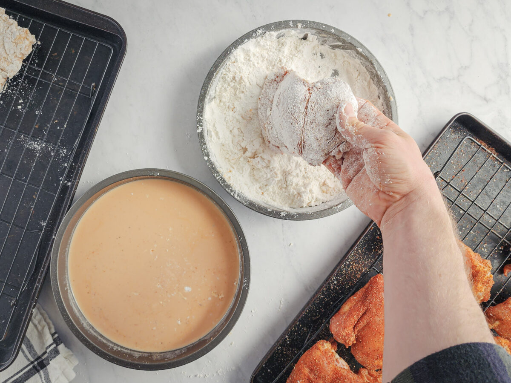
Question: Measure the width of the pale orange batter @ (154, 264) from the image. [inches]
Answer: About 7.9 inches, judging by the image.

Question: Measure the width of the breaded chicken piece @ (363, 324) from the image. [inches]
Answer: About 2.6 inches, judging by the image.

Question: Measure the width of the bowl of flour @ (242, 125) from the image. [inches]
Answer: About 9.3 inches, judging by the image.

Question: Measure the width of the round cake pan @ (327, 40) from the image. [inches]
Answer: About 9.0 inches, judging by the image.

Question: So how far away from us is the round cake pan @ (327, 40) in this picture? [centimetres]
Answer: About 50.4 centimetres.

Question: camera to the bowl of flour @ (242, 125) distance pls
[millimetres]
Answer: Depth: 512 millimetres.

